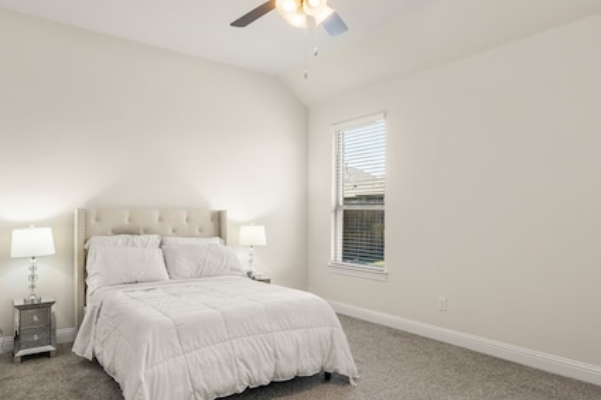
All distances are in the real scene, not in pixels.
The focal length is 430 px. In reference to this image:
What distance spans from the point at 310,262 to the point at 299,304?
275 cm

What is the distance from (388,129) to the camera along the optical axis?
4.77 meters

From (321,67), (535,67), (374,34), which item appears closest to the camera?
(535,67)

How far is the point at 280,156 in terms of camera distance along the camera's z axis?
18.4 feet

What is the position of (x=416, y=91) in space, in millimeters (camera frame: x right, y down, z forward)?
(1178, -1102, 4482)

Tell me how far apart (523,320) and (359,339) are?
1.42 metres

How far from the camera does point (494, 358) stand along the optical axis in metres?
3.64

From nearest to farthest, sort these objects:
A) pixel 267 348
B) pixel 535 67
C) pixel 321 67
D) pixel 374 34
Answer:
pixel 267 348 < pixel 535 67 < pixel 374 34 < pixel 321 67

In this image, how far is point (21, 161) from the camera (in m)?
3.83

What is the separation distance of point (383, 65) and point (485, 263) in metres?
2.25

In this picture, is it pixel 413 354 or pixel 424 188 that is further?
pixel 424 188

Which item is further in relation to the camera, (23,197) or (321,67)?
(321,67)

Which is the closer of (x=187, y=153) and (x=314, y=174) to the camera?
(x=187, y=153)

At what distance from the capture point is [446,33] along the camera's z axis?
12.9 feet

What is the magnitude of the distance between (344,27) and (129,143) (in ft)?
8.49

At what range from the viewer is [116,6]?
12.3 ft

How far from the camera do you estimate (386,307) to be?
4.69 metres

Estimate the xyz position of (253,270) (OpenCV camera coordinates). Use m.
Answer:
(-0.56, 0.85, 5.12)

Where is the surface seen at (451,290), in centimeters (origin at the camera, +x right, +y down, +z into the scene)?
(143, 86, 409)

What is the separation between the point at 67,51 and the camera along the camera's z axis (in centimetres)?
409

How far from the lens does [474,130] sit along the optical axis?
397 cm

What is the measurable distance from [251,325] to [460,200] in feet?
7.81

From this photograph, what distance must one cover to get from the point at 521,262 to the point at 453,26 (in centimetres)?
209
